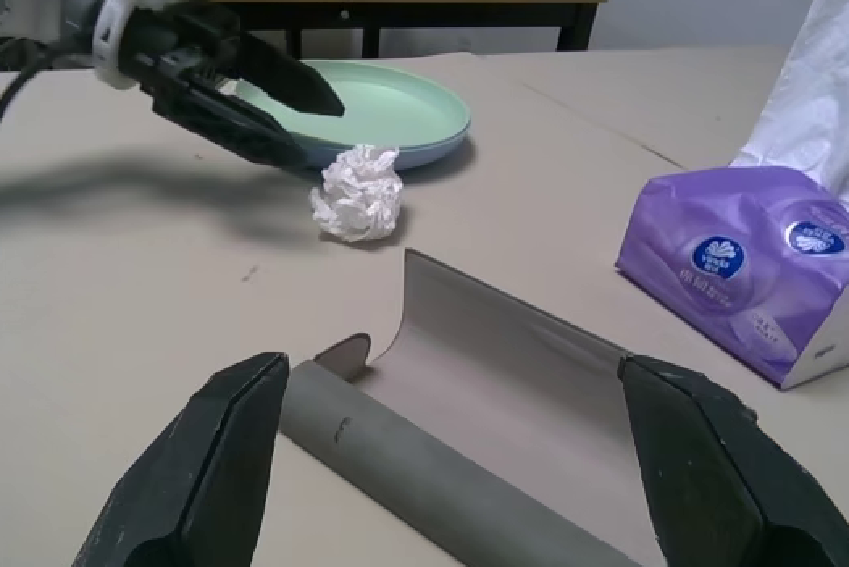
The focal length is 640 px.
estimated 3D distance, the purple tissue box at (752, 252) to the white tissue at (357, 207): 21.0 cm
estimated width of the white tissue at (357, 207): 5.6 cm
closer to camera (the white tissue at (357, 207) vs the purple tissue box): the purple tissue box
